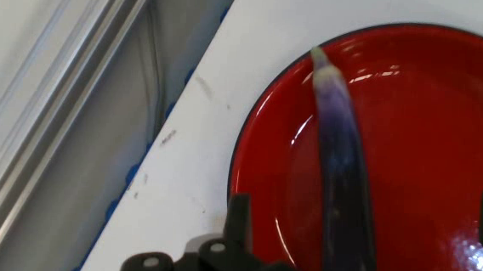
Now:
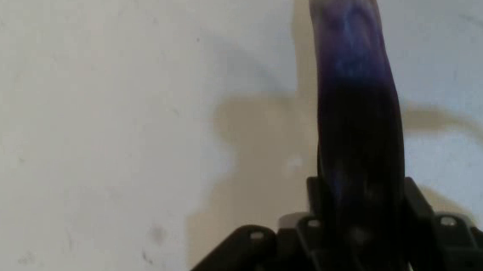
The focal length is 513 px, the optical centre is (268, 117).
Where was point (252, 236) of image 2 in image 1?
on the gripper
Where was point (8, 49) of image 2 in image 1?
out of view
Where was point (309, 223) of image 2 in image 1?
on the gripper
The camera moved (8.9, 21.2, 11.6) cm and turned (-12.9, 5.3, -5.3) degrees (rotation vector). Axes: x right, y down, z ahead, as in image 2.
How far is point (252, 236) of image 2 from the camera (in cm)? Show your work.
Match in image 1: it moves with the camera, so can't triangulate
Depth by eye ≈ 13.4 cm
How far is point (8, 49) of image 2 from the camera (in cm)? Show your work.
Match in image 1: out of view, so can't triangulate
Depth by eye ≈ 28.3 cm
